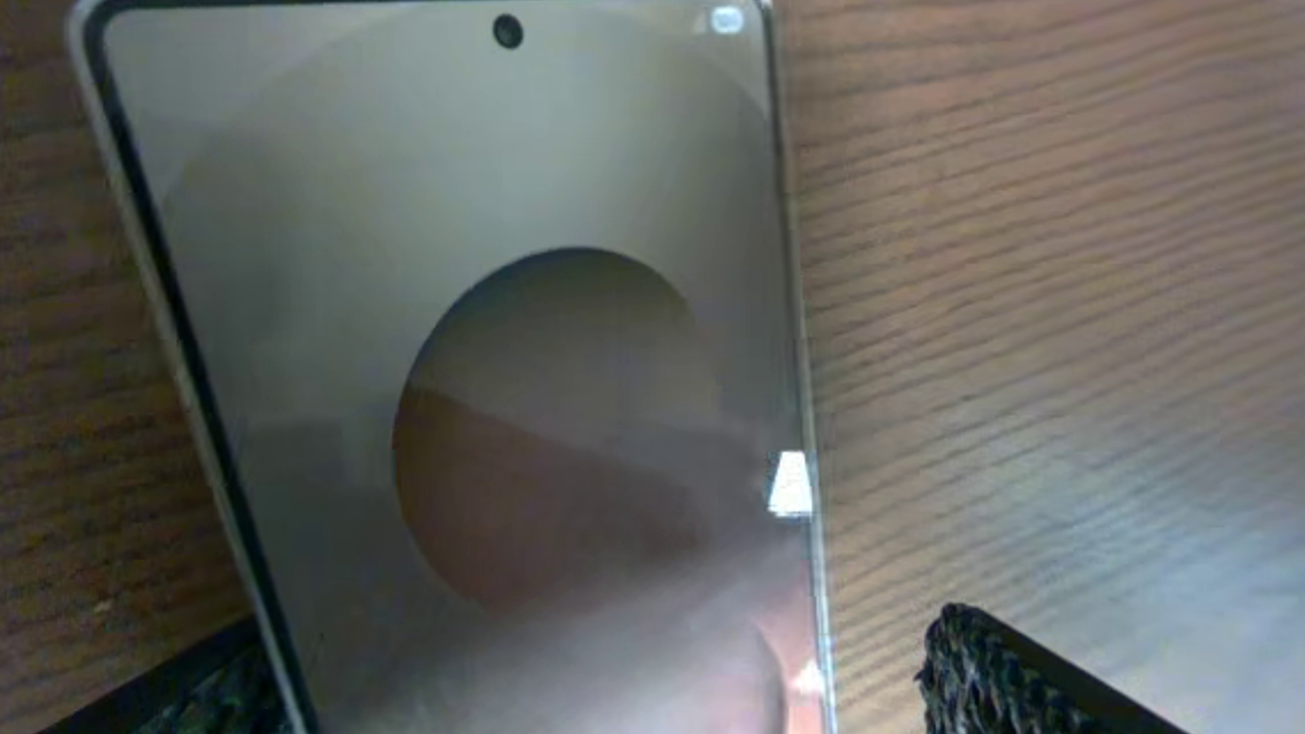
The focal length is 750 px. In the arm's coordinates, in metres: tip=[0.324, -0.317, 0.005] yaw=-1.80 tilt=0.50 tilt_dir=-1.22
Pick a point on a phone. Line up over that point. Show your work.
Phone: at (446, 175)
Spot straight below the gripper: (573, 599)
Gap right in the image ≈ -0.017 m
Gap up in the image ≈ 0.059 m
Image right, in the arm's axes = (cos(yaw), sin(yaw)) = (cos(-1.80), sin(-1.80)) = (-0.227, -0.974)
Image up, in the arm's axes = (-sin(yaw), cos(yaw)) = (0.974, -0.227)
Move = gap right · image right + gap up · image up = -0.017 · (-0.227, -0.974) + 0.059 · (0.974, -0.227) = (0.061, 0.003) m
Target = tip + move = (0.324, -0.317) + (0.061, 0.003) = (0.385, -0.314) m
Length of the move = √(0.061² + 0.003²) = 0.061 m
Lined up to begin with (within 0.02 m)? 0.061 ≥ 0.02, so no
